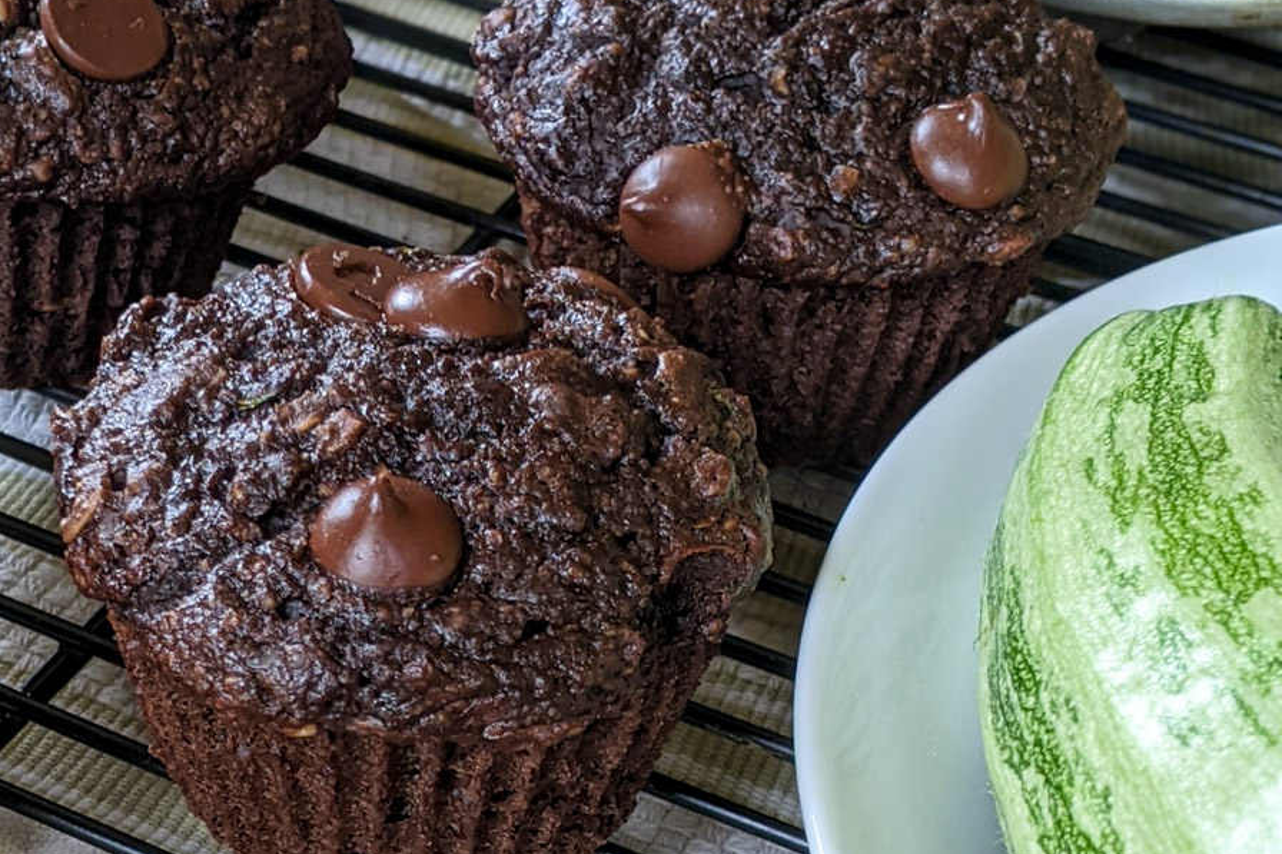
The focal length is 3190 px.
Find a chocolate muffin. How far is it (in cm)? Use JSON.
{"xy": [412, 560], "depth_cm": 31.0}
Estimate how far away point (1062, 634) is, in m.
0.298
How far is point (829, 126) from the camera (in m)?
0.366
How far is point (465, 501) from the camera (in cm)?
31.7
